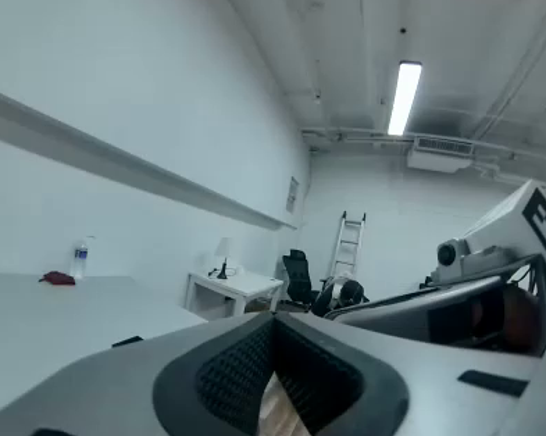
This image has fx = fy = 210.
**the camera and the spot at pixel (336, 250) more than 200 centimeters apart?
a: No
b: Yes**
b

**Guess how far the spot at pixel (279, 61) is from the lens.
a: 183 centimeters
b: 47 centimeters
c: 93 centimeters**
a

**Can you tell me whether the spot at pixel (311, 274) or the spot at pixel (448, 103) is closer to the camera?
a: the spot at pixel (311, 274)
b: the spot at pixel (448, 103)**
b

**Find the depth of the spot at pixel (329, 260).
a: 160 centimeters
b: 35 centimeters
c: 75 centimeters
d: 339 centimeters**
d

